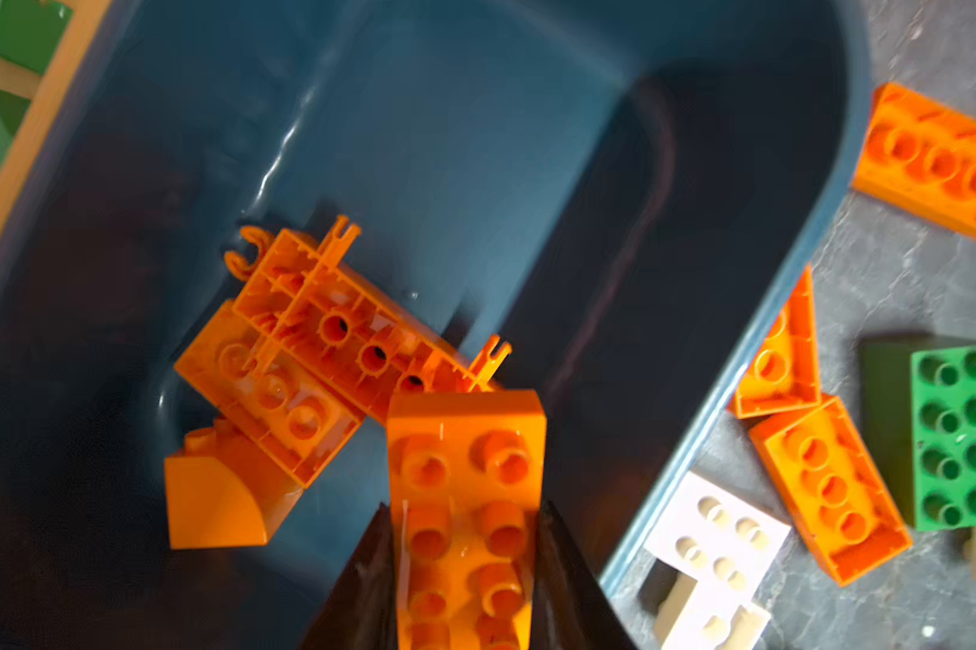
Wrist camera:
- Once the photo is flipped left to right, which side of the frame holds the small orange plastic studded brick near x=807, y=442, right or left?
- Left
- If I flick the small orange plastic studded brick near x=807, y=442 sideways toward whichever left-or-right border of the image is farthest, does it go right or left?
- Left
